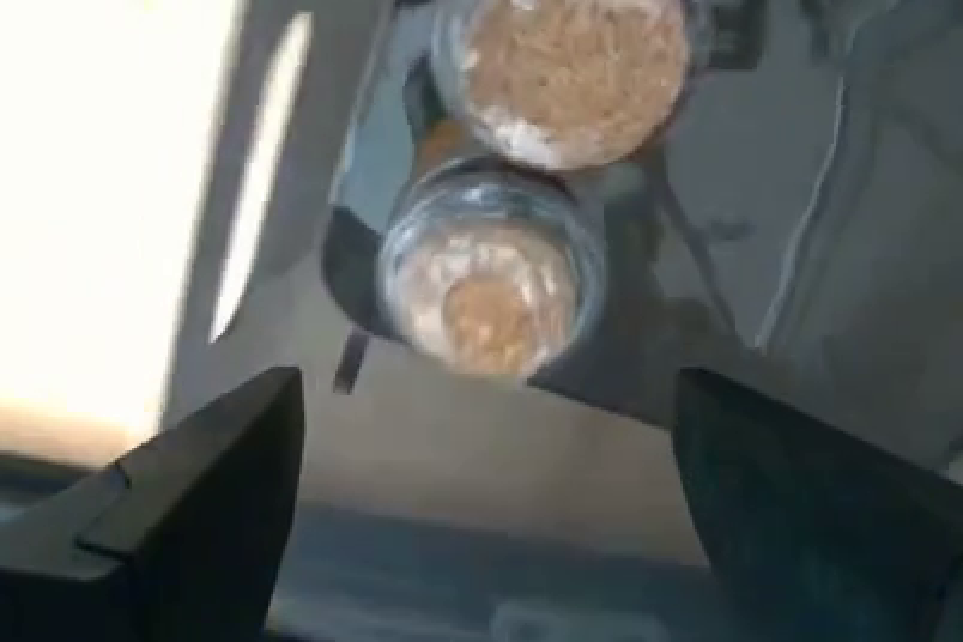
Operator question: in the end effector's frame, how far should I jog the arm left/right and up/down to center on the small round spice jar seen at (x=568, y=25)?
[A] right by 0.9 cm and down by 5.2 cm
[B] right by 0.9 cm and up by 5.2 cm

B

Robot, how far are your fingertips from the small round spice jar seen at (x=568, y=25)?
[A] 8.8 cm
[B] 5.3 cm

B

